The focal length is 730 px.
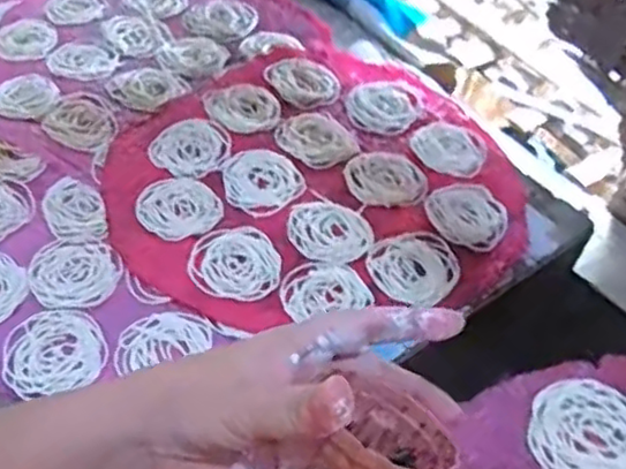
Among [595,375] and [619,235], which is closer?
[595,375]

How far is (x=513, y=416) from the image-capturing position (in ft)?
1.364

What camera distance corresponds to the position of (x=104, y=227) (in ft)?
1.902

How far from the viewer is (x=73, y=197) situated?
1.954ft

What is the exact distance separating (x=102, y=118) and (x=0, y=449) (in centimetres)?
41.6

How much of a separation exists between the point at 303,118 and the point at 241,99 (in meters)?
0.061

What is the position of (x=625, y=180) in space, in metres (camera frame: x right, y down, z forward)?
(0.345, -0.059, 0.862)

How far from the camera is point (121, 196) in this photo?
1.969ft

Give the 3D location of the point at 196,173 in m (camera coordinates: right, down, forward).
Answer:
(-0.103, -0.053, 0.624)

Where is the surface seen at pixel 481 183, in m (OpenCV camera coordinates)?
(0.144, -0.043, 0.657)

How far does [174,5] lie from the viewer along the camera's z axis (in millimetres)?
805

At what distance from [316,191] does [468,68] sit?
19.71 inches

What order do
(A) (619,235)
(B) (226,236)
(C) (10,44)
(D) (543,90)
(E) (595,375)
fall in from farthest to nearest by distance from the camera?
(D) (543,90) > (A) (619,235) > (C) (10,44) > (B) (226,236) > (E) (595,375)

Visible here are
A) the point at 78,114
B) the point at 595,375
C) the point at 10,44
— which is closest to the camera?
the point at 595,375

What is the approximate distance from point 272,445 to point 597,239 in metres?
0.619

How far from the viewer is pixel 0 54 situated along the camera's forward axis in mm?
723

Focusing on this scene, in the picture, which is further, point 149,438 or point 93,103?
point 93,103

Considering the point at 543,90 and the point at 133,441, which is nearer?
the point at 133,441

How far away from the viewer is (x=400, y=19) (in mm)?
1086

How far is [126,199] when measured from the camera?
1.958ft

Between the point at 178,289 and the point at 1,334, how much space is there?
5.18 inches

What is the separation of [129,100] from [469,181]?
1.053 ft

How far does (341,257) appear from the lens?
58.0 cm
